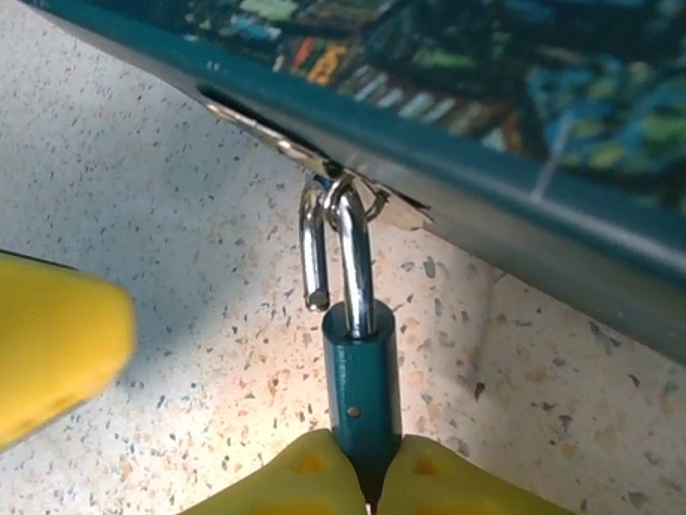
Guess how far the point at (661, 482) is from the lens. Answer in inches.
3.6 inches
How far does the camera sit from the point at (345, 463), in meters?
0.082 meters
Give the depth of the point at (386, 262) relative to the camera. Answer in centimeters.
13.8 centimeters
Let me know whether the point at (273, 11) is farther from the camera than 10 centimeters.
no
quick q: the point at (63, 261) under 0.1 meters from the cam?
no
